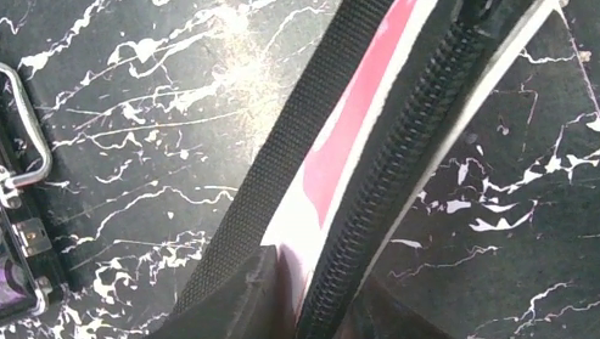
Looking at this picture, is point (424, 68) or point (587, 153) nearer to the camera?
point (424, 68)

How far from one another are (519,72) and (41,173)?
14.12 inches

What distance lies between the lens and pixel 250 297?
105mm

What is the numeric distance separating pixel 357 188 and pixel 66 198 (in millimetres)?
397

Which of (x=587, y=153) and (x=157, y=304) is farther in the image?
(x=157, y=304)

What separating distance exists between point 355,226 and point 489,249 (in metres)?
0.24

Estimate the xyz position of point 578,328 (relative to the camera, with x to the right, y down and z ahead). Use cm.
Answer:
(16.0, 9.1, 29.2)

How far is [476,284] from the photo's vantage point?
313 mm

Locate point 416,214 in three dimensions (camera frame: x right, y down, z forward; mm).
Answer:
(72, 28, 322)

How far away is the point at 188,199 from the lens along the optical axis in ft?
1.28

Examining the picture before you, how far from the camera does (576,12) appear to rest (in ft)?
0.91

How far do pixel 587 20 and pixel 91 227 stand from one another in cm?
37.8

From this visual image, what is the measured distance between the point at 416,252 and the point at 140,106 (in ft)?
0.74

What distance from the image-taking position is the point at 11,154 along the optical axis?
438mm

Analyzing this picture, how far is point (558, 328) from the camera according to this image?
11.69 inches

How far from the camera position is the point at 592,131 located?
10.92 inches

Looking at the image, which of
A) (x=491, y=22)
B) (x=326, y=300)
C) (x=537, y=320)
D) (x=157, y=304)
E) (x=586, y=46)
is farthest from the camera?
(x=157, y=304)

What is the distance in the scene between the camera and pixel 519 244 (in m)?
0.30

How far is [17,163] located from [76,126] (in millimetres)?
67

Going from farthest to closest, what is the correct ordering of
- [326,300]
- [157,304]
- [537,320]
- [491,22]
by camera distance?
[157,304] > [537,320] > [326,300] > [491,22]

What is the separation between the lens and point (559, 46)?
279 mm

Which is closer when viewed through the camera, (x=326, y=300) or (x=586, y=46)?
(x=326, y=300)

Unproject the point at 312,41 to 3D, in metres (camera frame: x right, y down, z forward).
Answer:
(0.008, -0.079, 0.334)
